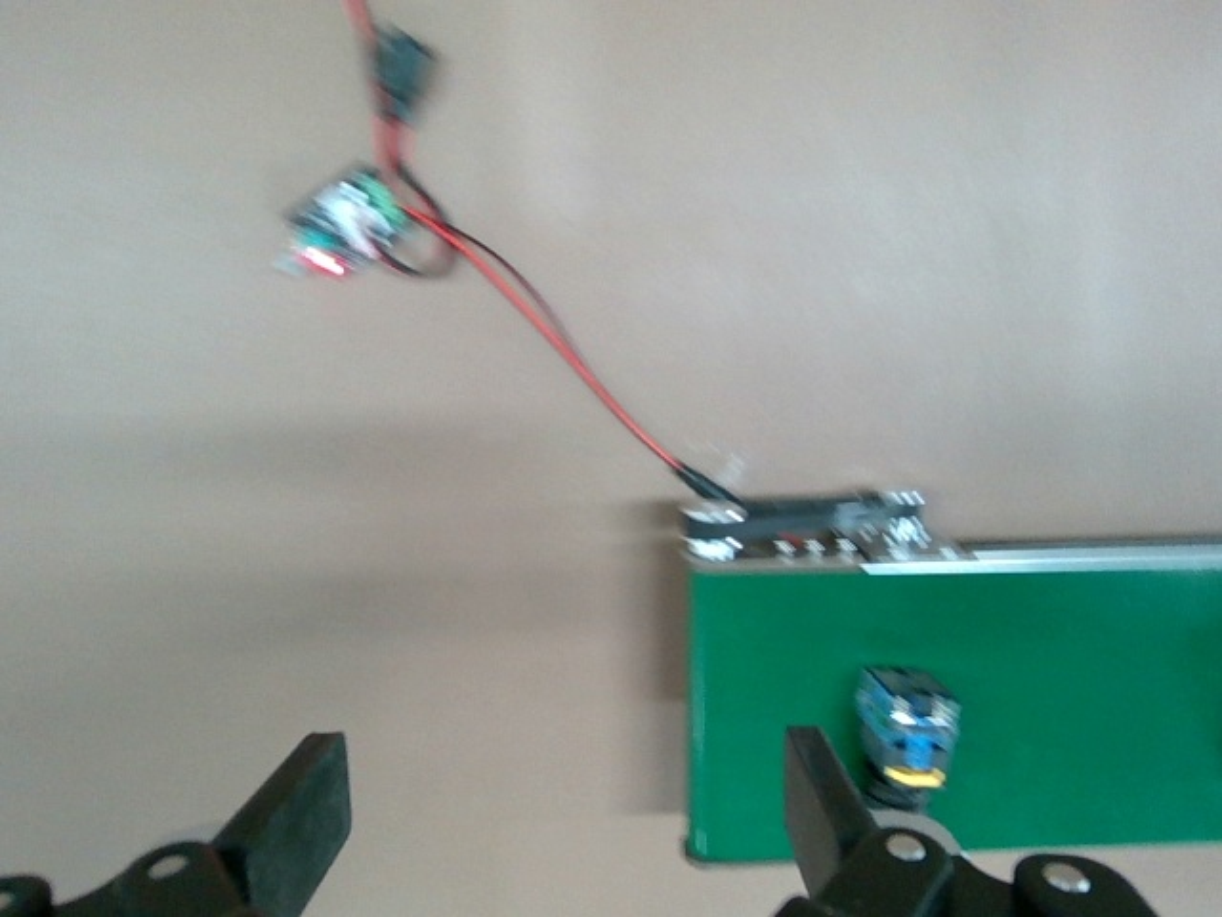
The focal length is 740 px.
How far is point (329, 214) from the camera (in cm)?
35.6
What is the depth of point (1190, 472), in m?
0.407
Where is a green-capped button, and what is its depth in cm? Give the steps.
Position in the image: (904, 726)
Edges: (907, 669), (907, 809)
Apparent span = 809 - 669 = 140 px
Real span ≈ 6.8 cm
Distance = focal length · real span / apparent span = 740 · 6.8 / 140 = 35.9 cm
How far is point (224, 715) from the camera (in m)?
0.411
